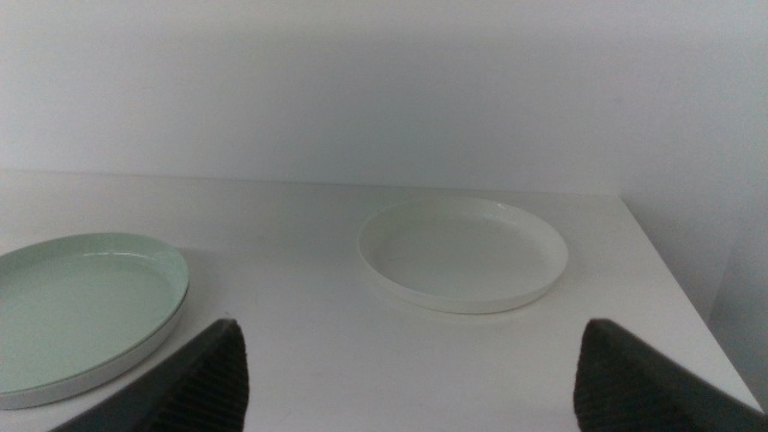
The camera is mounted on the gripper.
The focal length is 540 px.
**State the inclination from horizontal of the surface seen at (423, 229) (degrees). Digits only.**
5

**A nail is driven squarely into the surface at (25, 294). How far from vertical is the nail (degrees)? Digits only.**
2

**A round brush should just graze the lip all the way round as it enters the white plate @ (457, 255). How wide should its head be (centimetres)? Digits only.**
17

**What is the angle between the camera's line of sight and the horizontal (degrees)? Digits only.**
27

